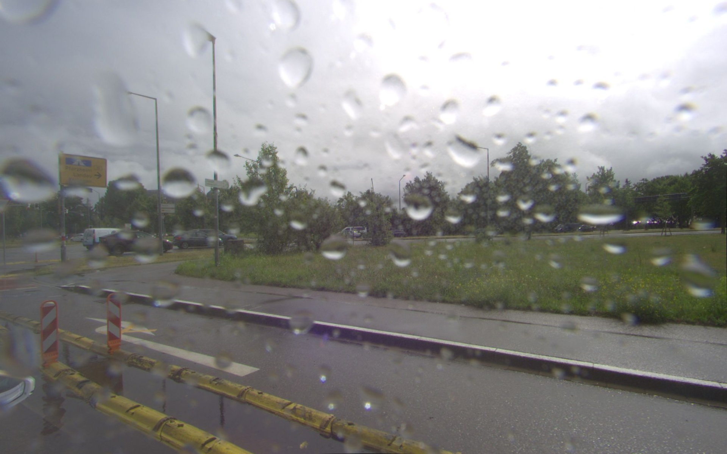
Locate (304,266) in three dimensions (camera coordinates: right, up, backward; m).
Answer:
(-1.93, -1.01, -11.98)

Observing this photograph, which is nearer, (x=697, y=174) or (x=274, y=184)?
(x=274, y=184)

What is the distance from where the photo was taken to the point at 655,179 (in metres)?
77.1

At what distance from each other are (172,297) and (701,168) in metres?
64.2

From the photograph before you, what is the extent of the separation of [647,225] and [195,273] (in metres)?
93.0

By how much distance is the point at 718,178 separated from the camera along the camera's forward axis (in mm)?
49677

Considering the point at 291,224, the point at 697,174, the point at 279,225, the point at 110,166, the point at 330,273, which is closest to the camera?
the point at 330,273

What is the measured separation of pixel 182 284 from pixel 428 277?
6.77 m

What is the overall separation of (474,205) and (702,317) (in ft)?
209

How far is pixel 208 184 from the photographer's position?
13.0 m

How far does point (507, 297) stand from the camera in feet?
21.5

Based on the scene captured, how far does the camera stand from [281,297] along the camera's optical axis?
314 inches

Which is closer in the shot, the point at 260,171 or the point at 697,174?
the point at 260,171

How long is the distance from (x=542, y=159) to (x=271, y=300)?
40.7 m

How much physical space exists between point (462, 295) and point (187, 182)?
49241mm

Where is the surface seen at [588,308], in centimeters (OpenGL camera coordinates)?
(358, -114, -593)

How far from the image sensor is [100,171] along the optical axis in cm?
1450

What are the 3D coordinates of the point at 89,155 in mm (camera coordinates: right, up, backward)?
(-10591, 2905, -14344)

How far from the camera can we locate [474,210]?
222ft

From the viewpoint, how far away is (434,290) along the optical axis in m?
7.57

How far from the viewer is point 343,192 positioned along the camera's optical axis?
2618 inches

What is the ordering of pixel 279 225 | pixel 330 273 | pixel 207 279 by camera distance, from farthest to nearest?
1. pixel 279 225
2. pixel 207 279
3. pixel 330 273

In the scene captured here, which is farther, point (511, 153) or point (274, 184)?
point (511, 153)
